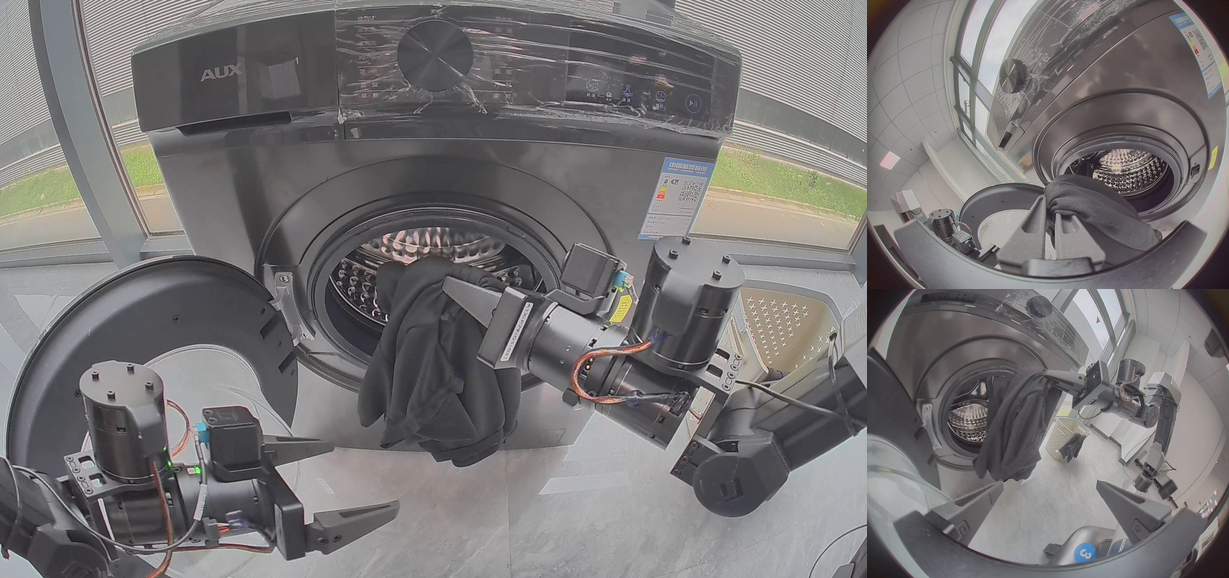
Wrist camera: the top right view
- Could you check which is nearer to the camera, the point at (986, 225) or the point at (1087, 112)?
- The point at (1087, 112).
- What distance is there between the point at (1044, 125) and the point at (1116, 75)?
- 0.136 metres.
- How far away from the viewer does the point at (986, 95) sit?
- 1.162 metres.
- camera to the point at (991, 119) distance pls
- 0.265 metres.
- Under 0.1 metres from the camera, the point at (1044, 125)?
- Nope.
- Camera distance of the point at (1022, 149)?
- 0.266 metres.
- How far from the camera would you say the point at (1116, 75) is?
- 0.080 metres.
- distance the point at (991, 119) and the point at (1022, 149)
- 0.134 metres.
